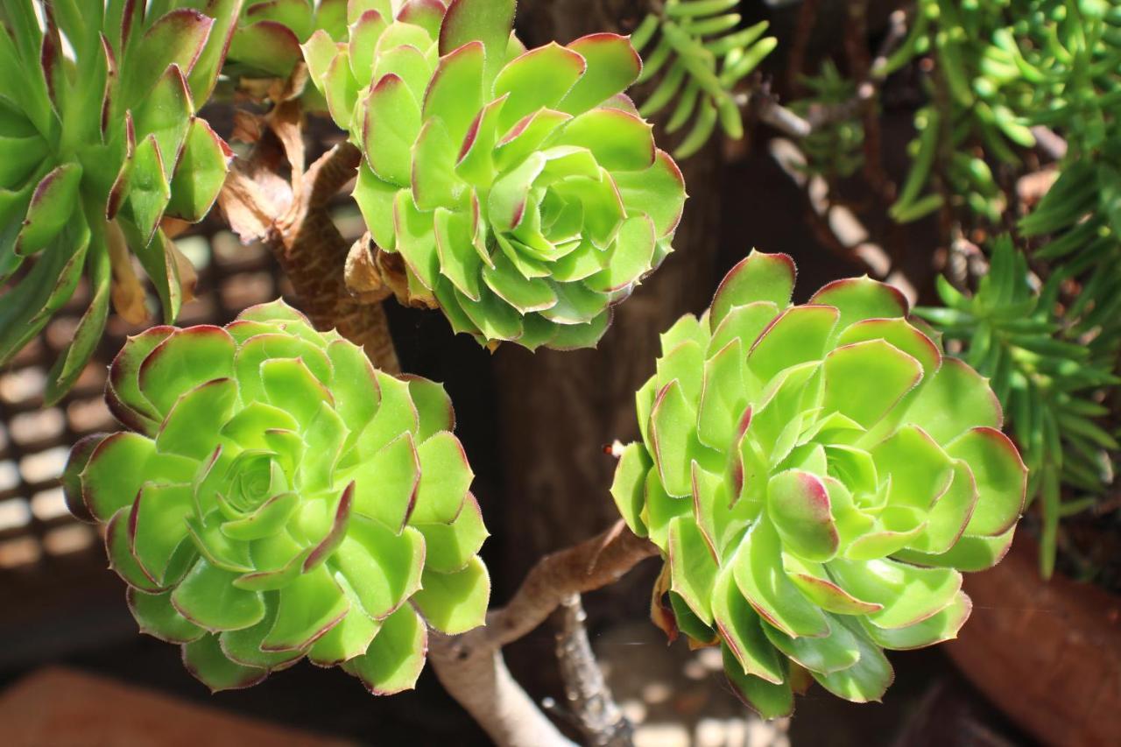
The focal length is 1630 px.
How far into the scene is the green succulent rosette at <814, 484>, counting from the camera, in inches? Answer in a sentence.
The z-distance from the camera to the green succulent rosette at <814, 484> is 16.7 inches.
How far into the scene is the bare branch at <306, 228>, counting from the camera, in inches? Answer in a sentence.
The z-distance from the camera to the bare branch at <306, 228> is 19.6 inches.
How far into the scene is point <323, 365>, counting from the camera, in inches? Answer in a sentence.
The z-distance from the camera to point <323, 365> is 17.1 inches.
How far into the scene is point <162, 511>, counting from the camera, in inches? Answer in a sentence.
The z-distance from the camera to point <162, 511> is 17.0 inches.
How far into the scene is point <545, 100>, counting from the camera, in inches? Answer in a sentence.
The z-distance from the camera to point <545, 100> is 17.6 inches.
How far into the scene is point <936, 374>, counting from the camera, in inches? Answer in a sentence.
The z-distance from the camera to point <936, 374> is 18.0 inches.
